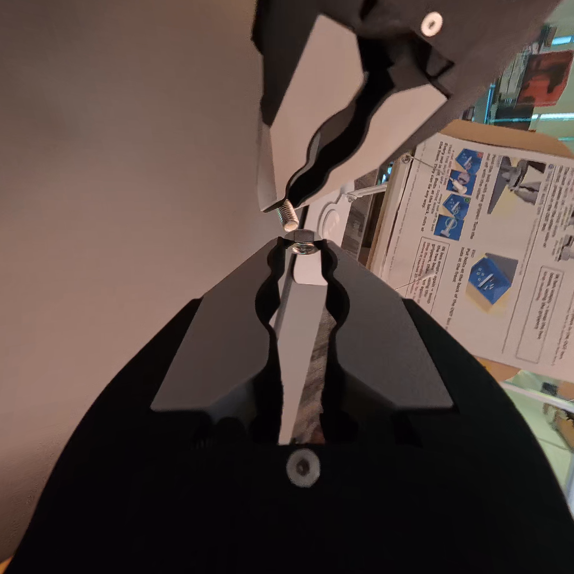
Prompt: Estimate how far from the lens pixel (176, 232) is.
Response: 281 mm

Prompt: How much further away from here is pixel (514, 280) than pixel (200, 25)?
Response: 127 mm

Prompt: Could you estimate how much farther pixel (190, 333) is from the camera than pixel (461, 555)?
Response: 42 mm

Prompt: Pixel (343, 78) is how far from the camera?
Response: 96 mm

